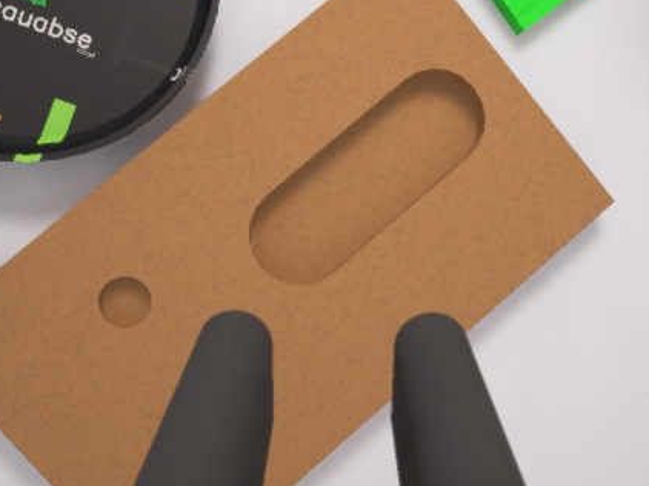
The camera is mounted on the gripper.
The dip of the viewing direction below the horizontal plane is 84 deg.
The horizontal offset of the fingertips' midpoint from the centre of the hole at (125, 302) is 2.3 inches.
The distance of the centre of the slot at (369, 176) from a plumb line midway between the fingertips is 1.7 inches.
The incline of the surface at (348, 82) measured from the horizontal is 0 deg.
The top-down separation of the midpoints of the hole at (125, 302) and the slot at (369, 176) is 3.7 inches.
